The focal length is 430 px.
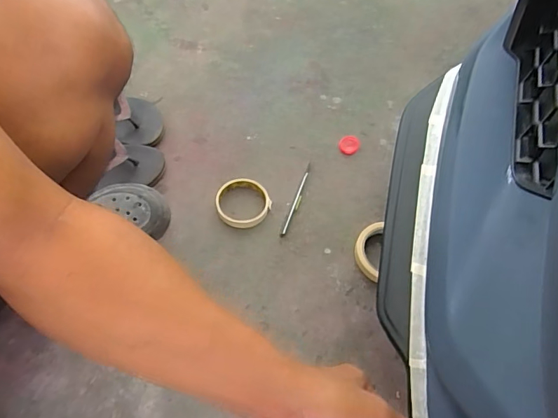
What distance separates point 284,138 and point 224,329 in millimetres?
508

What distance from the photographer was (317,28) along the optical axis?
910 millimetres

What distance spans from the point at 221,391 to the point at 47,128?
0.248 metres

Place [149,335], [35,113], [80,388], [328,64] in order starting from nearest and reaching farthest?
[149,335] < [35,113] < [80,388] < [328,64]

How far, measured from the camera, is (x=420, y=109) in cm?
55.5

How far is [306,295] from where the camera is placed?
0.632 m

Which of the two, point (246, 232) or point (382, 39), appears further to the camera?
point (382, 39)

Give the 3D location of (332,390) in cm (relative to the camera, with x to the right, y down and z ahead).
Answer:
(3.8, 13.2, 31.6)

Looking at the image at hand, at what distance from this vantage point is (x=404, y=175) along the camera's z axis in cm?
51.9

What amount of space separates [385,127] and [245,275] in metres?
0.371

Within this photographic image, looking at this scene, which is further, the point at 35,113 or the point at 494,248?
the point at 494,248

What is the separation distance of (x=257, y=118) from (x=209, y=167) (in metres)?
0.137

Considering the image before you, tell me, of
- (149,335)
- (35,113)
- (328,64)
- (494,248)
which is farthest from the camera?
(328,64)

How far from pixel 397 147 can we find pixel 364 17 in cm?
50.0

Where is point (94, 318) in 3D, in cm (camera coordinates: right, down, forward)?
(-12.6, 7.5, 28.2)

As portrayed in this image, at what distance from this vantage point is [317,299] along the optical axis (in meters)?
0.629

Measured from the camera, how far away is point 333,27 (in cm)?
91.7

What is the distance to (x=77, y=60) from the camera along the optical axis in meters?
0.315

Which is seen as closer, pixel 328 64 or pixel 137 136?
pixel 137 136

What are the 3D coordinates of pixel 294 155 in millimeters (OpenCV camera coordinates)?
(25, -93, 749)

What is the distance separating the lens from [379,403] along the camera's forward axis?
0.329m

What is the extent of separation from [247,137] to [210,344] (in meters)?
0.514

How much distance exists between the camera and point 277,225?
682mm
